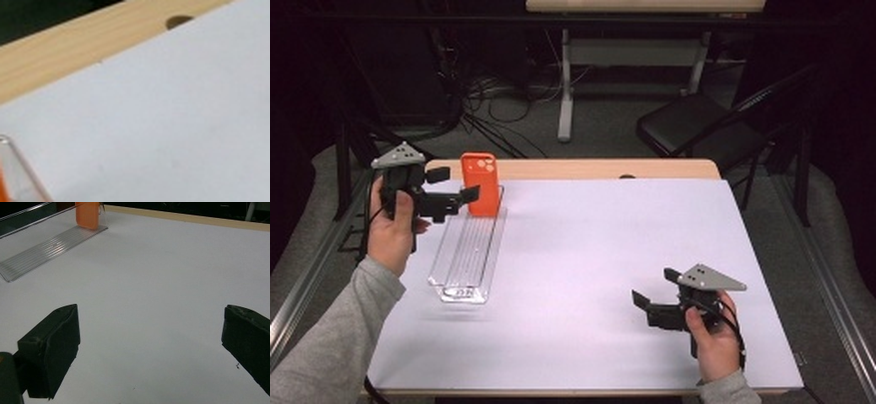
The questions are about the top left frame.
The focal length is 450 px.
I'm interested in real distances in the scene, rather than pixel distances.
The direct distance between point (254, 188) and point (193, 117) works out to 8.9 centimetres.
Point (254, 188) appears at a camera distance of 37.5 centimetres.
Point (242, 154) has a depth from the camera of 39.9 centimetres.
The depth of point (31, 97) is 42.1 centimetres.
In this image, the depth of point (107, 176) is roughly 36.7 centimetres.
